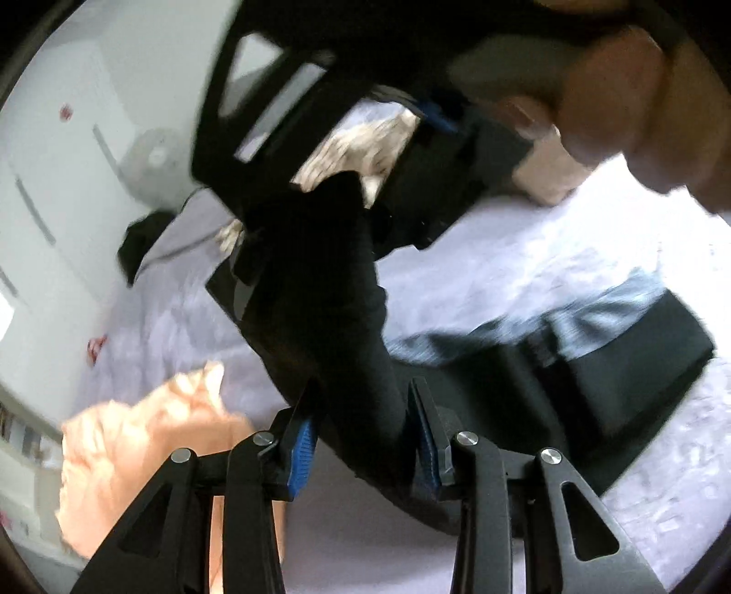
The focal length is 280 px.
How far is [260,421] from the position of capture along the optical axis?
11.16 inches

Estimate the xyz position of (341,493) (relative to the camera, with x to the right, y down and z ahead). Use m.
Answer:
(-0.023, 0.158, 0.210)

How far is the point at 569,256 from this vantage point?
0.302 m

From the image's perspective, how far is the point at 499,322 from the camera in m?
0.274

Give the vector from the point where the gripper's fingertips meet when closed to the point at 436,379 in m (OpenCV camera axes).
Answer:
(0.064, 0.027, 0.119)

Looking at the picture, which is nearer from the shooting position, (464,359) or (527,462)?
(527,462)

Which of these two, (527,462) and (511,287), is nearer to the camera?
(527,462)

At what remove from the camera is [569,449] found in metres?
0.166

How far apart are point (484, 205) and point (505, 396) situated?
33.7 cm

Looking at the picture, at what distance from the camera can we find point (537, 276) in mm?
298

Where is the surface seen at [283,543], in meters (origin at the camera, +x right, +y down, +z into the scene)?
(-0.075, 0.210, 0.184)

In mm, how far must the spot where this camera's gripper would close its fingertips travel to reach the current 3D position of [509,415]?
154

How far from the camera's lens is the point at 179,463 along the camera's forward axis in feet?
0.203

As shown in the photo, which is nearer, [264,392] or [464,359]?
[464,359]

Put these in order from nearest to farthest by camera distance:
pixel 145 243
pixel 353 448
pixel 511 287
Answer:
pixel 353 448, pixel 511 287, pixel 145 243

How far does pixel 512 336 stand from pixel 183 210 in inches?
47.79

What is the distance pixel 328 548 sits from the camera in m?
0.177

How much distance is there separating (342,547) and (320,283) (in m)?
0.224

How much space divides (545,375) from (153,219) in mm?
1930

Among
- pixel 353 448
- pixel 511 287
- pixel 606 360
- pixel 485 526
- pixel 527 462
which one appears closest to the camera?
pixel 485 526

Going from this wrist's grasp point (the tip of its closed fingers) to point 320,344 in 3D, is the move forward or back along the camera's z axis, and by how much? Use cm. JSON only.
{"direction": "back", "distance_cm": 3.9}

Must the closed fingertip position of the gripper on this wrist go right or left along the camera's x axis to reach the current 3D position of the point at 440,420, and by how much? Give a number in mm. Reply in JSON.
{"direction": "right", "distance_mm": 25}

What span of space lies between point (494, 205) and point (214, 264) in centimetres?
57.0

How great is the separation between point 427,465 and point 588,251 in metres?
0.383

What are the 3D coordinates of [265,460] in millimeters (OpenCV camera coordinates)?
(-30, 43, 71)

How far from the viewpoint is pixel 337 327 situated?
0.089 meters

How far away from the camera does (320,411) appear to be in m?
0.099
